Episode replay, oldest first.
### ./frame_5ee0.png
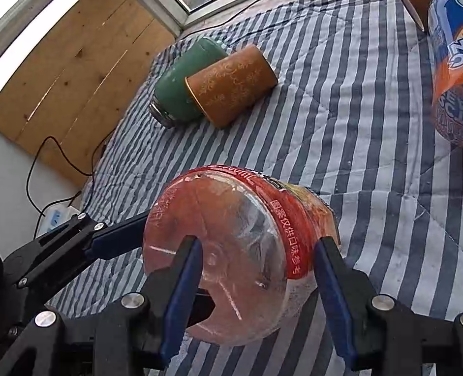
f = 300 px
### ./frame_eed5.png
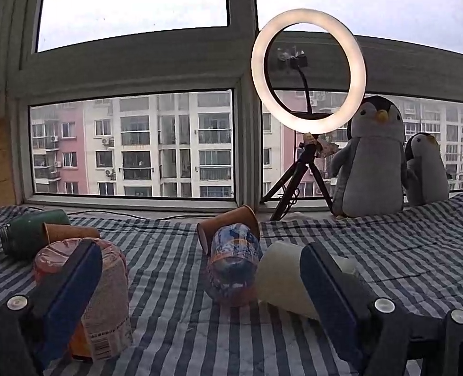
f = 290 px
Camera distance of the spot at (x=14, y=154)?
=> It's 27.3 in away.
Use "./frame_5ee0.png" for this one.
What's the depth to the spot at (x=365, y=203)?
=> Looks like 7.6 in.
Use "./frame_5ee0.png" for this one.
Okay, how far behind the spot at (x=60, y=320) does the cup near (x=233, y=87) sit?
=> Approximately 8.9 in.
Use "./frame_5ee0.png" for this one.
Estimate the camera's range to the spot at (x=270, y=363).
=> Roughly 6.9 in.
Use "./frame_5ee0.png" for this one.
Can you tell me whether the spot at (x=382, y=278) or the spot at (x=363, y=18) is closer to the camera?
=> The spot at (x=382, y=278) is closer.
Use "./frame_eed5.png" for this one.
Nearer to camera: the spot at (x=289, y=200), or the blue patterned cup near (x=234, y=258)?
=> The blue patterned cup near (x=234, y=258) is closest.
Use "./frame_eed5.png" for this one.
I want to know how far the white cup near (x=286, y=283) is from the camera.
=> The camera is 11.2 in from the white cup near (x=286, y=283).
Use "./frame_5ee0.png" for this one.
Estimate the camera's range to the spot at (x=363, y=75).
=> Somewhere near 9.6 in.
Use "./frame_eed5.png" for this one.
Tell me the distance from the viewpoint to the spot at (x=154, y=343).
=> The spot at (x=154, y=343) sits about 9.5 in away.
